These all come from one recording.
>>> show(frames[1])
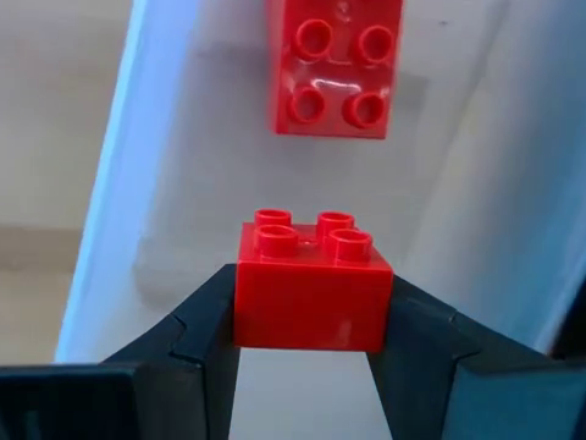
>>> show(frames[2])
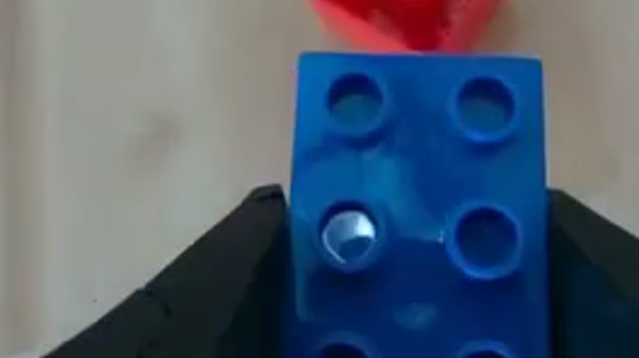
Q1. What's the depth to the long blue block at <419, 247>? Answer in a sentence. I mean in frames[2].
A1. The long blue block at <419, 247> has a depth from the camera of 92 mm.

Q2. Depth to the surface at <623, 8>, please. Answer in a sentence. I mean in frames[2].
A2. From where the picture was taken, the surface at <623, 8> is about 167 mm away.

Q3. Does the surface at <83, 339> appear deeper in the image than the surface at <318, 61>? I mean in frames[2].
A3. no

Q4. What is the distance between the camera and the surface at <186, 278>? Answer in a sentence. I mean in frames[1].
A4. The camera's distance to the surface at <186, 278> comes out to 163 mm.

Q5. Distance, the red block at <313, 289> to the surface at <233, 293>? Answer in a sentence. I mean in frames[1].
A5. The actual distance between the red block at <313, 289> and the surface at <233, 293> is close to 17 mm.

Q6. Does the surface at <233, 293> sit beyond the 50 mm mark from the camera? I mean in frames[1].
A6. yes

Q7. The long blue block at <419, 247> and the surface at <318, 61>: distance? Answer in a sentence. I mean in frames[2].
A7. The segment joining the long blue block at <419, 247> and the surface at <318, 61> has a length of 26 mm.

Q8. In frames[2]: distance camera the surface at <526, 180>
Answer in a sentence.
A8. The camera's distance to the surface at <526, 180> comes out to 93 mm.

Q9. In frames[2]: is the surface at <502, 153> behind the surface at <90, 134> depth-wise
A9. no

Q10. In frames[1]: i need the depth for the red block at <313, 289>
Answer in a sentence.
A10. From where the picture was taken, the red block at <313, 289> is about 83 mm away.

